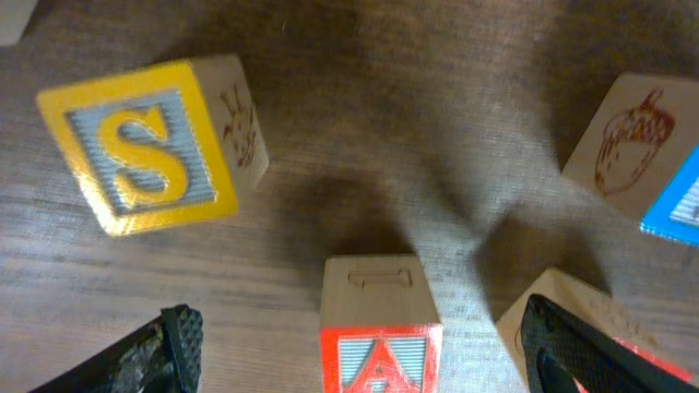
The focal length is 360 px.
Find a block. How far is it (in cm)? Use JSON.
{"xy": [154, 127], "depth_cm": 6.5}
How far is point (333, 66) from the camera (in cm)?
8.9
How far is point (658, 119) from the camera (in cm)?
7.5
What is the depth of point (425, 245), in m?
0.11
